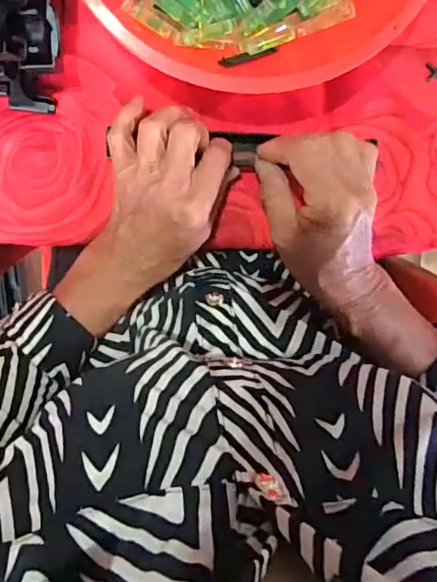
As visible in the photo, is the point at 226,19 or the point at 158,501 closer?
the point at 158,501

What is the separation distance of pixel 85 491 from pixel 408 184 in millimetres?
325

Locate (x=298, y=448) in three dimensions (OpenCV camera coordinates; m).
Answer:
(0.034, 0.067, 0.250)

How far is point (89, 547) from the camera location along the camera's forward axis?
215 mm

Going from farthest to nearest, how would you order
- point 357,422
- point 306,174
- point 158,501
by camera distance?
point 306,174 → point 357,422 → point 158,501

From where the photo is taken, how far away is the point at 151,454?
0.780 ft

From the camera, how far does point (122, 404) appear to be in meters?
0.26

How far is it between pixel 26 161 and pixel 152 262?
0.13m

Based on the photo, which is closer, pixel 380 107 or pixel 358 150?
pixel 358 150

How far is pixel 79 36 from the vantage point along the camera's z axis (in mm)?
356

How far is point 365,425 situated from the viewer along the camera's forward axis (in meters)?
0.26

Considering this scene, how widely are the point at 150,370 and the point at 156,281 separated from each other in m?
0.10

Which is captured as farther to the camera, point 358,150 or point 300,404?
point 358,150

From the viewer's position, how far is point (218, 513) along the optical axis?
21.4 cm

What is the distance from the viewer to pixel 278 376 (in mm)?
293

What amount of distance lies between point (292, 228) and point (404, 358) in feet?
0.37

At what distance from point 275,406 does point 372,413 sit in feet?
0.15

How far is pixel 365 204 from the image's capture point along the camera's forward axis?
12.98 inches

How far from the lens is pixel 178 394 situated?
0.865 ft

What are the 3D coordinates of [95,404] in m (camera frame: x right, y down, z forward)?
(-0.061, 0.053, 0.262)

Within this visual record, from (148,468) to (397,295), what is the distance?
228 mm

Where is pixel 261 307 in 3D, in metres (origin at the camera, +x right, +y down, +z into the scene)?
(0.028, 0.008, 0.370)

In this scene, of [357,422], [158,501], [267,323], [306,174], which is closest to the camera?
[158,501]
